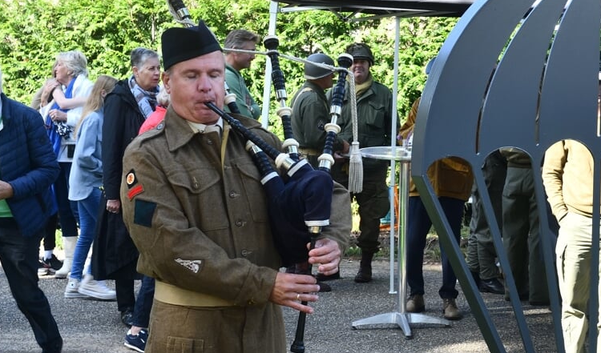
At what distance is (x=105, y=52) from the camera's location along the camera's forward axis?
1604cm

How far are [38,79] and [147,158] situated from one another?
13.3 metres

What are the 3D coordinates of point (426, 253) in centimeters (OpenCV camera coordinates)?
(141, 86, 1263)

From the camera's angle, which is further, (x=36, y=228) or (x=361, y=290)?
(x=361, y=290)

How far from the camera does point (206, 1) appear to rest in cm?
1565

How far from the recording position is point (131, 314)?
353 inches

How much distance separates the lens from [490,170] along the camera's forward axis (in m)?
9.87

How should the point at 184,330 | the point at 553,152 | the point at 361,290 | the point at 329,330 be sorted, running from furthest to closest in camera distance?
the point at 361,290, the point at 329,330, the point at 553,152, the point at 184,330

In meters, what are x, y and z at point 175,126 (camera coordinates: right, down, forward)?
(-0.40, -0.16, 3.73)

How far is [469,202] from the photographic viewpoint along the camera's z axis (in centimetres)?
1101

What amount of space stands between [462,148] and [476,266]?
6.68m

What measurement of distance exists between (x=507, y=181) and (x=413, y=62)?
4.95 metres

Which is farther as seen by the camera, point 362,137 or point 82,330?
point 362,137

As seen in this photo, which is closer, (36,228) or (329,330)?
(36,228)

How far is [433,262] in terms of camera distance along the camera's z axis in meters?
12.2

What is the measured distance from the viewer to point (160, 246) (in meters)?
3.58

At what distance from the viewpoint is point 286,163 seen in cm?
370

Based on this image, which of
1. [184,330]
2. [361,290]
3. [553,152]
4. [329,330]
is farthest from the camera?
[361,290]

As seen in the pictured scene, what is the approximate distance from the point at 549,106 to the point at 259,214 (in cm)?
122

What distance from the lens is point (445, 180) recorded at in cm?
889

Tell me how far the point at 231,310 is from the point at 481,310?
3.07 ft

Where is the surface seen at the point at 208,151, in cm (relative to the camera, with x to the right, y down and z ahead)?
(-30, -8, 375)

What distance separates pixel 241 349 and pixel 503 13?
1469 mm
